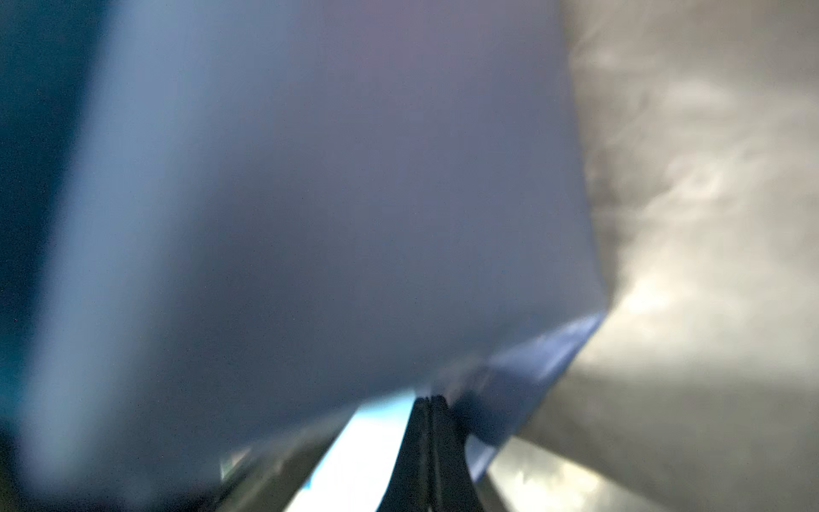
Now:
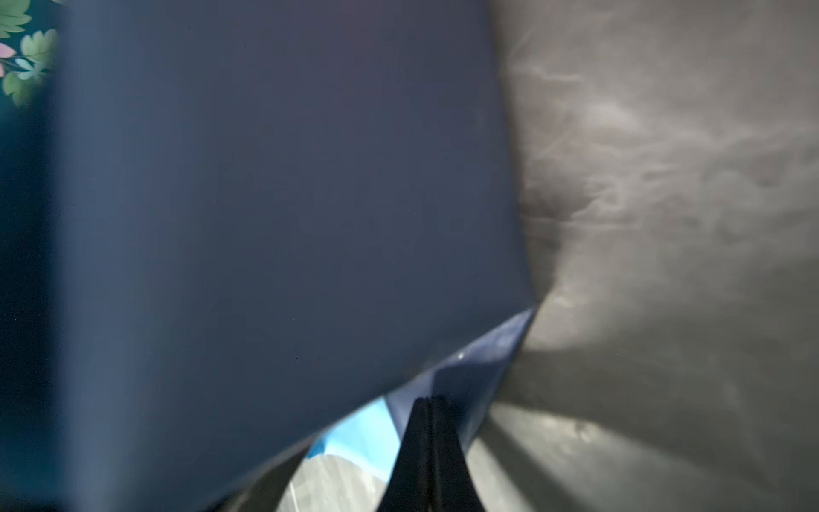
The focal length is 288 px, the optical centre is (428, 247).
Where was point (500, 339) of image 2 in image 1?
[555, 345]
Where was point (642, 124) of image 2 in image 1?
[737, 102]
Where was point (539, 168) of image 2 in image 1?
[606, 157]
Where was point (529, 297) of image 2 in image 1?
[593, 296]
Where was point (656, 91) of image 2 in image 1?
[755, 67]
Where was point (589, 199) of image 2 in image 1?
[671, 183]
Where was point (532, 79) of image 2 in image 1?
[601, 69]
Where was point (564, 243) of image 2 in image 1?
[639, 234]
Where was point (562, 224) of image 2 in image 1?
[636, 213]
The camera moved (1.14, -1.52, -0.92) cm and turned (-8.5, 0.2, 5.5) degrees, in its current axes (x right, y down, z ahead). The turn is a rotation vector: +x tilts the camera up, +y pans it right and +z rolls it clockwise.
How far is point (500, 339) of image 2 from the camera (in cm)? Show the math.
Same point in image 1: (555, 345)
Lens distortion: small
Corrected for the turn = (555, 345) rotated by (8.5, -0.2, -5.5) degrees = (556, 287)
Parallax in x = 556 − 500 = 56 px
Pixels from centre = 556 − 428 = 128 px
Depth = (focal length × move right − pixels from centre × move ahead) / parallax = (288 × 1.14 − 128 × (-0.92)) / 56 = (328.32 − (-117.76)) / 56 = 446.08 / 56 = 8.0 cm
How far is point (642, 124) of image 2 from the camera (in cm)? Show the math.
Same point in image 1: (737, 102)
Lens distortion: small
Corrected for the turn = (737, 102) rotated by (8.5, -0.2, -5.5) degrees = (747, 11)
Parallax in y = 11 − 124 = -113 px
Pixels from centre = 11 − 247 = -236 px
Depth = (focal length × move down − pixels from centre × move ahead) / parallax = (288 × (-1.52) − (-236) × (-0.92)) / (-113) = (-437.76 − 217.12) / (-113) = -654.88 / (-113) = 5.8 cm
